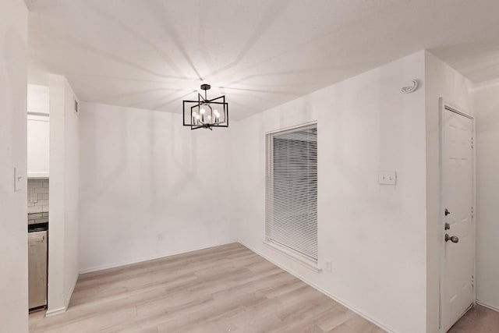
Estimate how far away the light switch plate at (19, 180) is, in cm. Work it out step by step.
Endpoints: (18, 167), (18, 191)
Real span ≈ 14.3 cm
Span in pixels = 191 - 167 = 24 px
Focal length ≈ 230 px
Distance = focal length * real span / span in pixels = 230 * 14.3 / 24 = 137.0 cm
